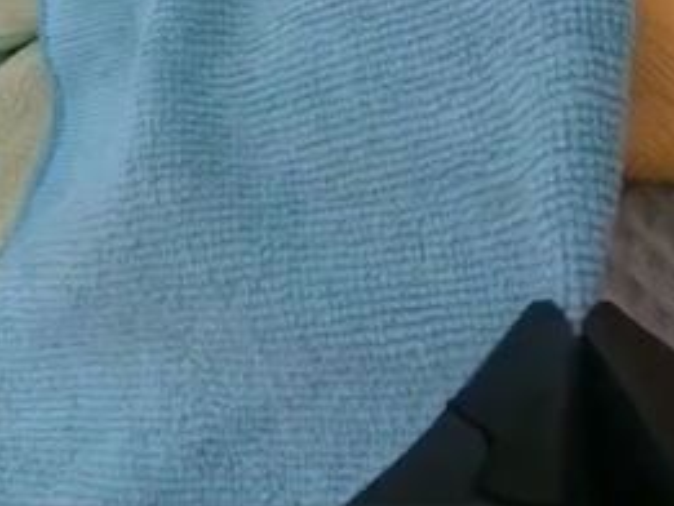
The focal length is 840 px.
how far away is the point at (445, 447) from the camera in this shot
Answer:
It's roughly 6.8 cm from the lens.
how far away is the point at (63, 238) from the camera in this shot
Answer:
It's roughly 19.0 cm from the lens.
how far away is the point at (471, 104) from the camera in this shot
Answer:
It's roughly 13.2 cm from the lens.
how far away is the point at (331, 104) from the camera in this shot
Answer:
It's roughly 15.2 cm from the lens.
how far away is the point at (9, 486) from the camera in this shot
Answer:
It's roughly 18.4 cm from the lens.
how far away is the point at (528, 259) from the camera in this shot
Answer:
It's roughly 12.0 cm from the lens.
